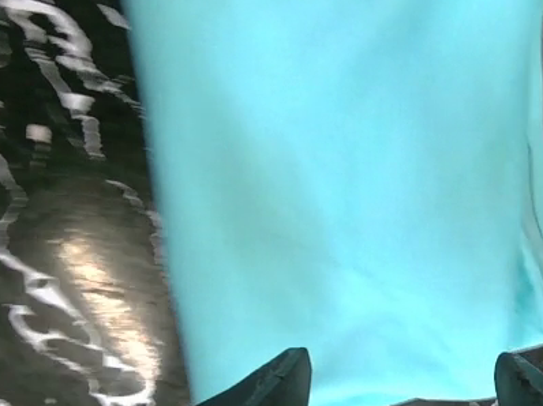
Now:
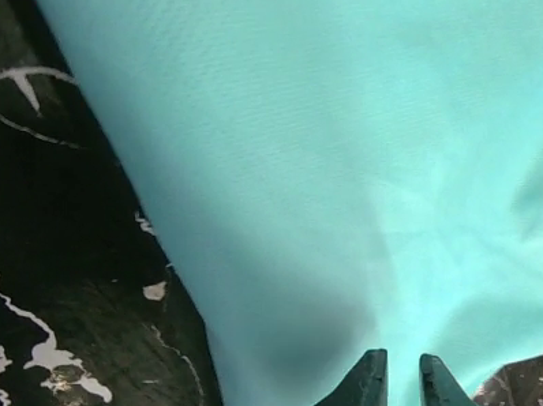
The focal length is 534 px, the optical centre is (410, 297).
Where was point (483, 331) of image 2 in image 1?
[466, 279]
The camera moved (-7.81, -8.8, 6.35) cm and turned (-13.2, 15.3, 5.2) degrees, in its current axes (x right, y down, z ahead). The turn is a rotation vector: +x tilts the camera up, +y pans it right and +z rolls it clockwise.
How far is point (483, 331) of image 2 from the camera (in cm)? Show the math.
Match in image 1: (466, 279)
Lens distortion: small
With the camera's turn undone = (466, 279) rotated by (13.2, -15.3, -5.2) degrees = (314, 153)
Parallax in y = 153 - 331 = -178 px
Pixels from centre = 153 - 297 = -144 px
Depth = (focal length * move down - pixels from centre * move ahead) / parallax = (534 * (-8.8) - (-144) * 6.35) / (-178) = (-4699.2 - (-914.4)) / (-178) = -3784.8 / (-178) = 21.3 cm
